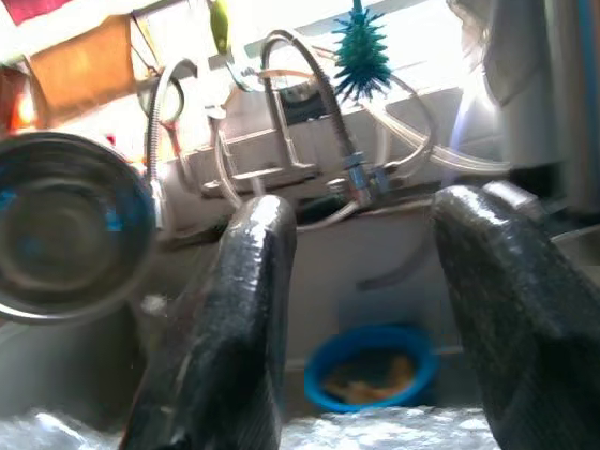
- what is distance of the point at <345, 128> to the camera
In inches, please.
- 16 in.
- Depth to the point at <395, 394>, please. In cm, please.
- 49 cm.
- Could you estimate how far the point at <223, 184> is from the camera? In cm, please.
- 60 cm.
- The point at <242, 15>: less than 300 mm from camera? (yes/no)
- No.
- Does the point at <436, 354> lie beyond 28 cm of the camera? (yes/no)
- Yes.
